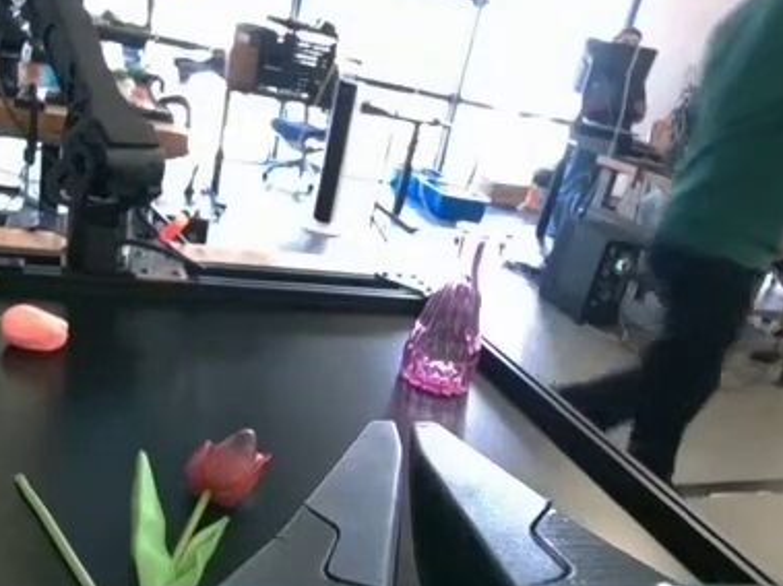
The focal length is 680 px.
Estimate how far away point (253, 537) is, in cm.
37.5
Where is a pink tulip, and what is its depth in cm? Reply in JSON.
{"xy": [34, 329], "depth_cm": 50.8}
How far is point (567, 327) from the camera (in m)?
3.385
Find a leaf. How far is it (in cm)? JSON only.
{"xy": [153, 562], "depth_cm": 32.6}
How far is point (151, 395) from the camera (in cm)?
49.4
